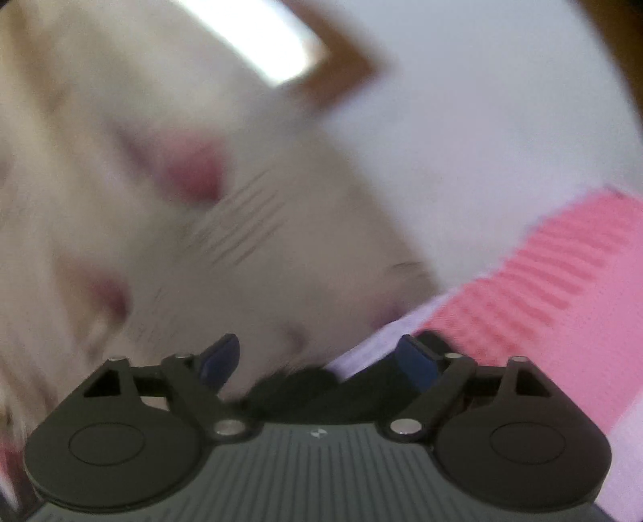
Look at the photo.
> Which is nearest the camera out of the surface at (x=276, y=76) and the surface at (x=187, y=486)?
surface at (x=187, y=486)
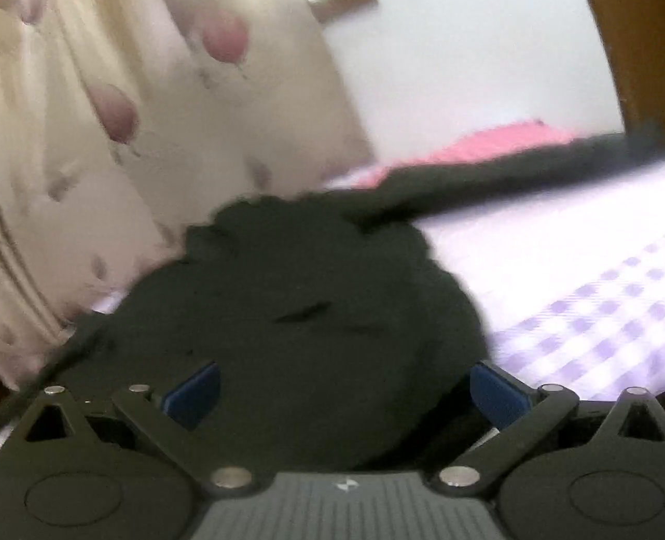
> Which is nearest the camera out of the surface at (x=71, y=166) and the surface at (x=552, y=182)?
surface at (x=552, y=182)
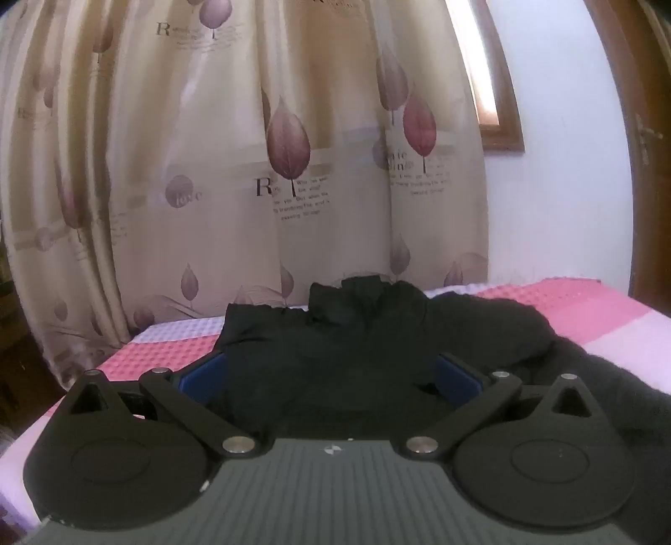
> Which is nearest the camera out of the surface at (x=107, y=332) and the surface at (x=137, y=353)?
surface at (x=137, y=353)
